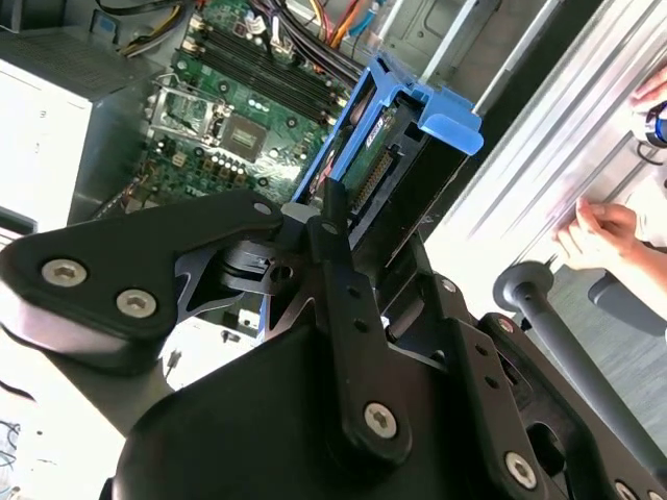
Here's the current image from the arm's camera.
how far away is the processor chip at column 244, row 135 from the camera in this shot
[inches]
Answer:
~17 in.
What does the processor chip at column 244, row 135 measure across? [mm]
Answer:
~43 mm.
